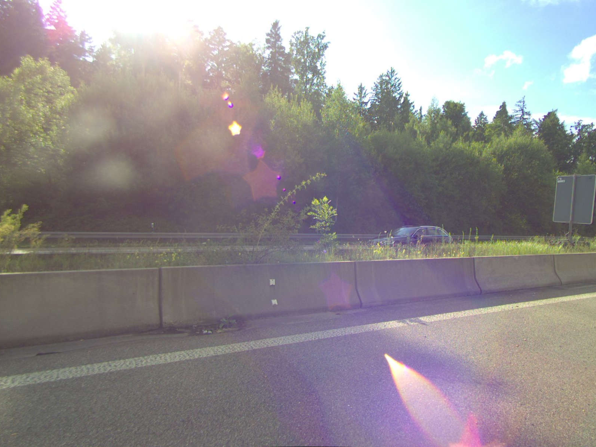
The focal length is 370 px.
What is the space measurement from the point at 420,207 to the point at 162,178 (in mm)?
23959

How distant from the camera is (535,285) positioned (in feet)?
31.2

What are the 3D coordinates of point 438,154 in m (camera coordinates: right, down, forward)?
(15.48, -7.26, 39.91)

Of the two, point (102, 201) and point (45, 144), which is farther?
point (45, 144)

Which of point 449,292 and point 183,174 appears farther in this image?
point 183,174

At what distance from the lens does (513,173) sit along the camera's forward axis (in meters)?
44.4

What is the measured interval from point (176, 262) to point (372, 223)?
3020cm

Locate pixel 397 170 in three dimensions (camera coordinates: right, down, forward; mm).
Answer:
(9390, -4802, 34385)

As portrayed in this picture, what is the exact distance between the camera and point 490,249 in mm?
9658

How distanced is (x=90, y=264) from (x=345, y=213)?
28200 mm

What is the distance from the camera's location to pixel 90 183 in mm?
25524

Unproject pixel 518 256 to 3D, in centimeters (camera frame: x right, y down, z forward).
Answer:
(588, 83, 956)

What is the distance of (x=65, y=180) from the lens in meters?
24.9

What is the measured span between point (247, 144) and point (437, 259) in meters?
21.5

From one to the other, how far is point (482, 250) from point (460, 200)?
33.3 meters

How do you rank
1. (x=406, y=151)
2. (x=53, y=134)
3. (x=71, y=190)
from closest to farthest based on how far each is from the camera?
1. (x=53, y=134)
2. (x=71, y=190)
3. (x=406, y=151)

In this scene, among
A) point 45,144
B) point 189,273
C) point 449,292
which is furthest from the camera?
point 45,144

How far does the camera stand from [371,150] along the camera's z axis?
110ft

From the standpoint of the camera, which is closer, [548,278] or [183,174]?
[548,278]

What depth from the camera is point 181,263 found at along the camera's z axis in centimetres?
589

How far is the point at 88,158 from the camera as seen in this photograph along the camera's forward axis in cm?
2295

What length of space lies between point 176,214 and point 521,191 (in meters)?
39.7

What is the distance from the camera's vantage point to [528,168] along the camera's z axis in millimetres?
45133
